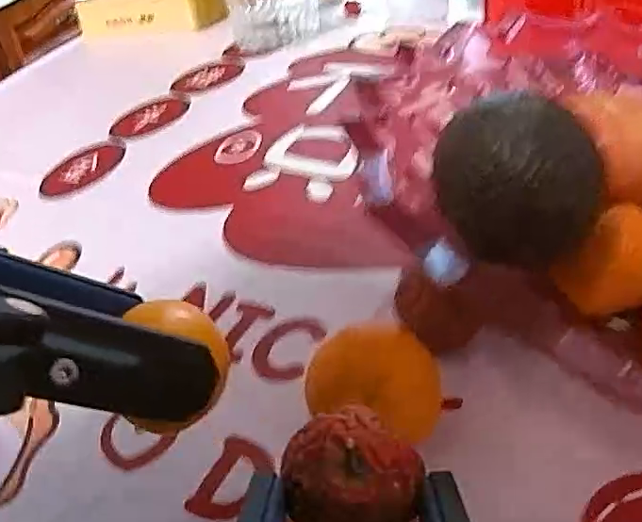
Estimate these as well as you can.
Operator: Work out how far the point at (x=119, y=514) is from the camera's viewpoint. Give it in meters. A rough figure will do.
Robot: The camera is 0.17 m from the point at (x=119, y=514).
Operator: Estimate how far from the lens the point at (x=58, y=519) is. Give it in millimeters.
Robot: 167 mm or so.
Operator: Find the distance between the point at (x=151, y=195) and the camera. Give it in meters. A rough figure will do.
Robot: 0.31 m from the camera.
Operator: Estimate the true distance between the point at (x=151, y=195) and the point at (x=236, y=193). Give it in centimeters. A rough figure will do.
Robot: Looks like 5 cm.
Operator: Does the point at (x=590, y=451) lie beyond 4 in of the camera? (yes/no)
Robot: yes
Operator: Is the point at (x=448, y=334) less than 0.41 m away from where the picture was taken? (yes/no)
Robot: yes
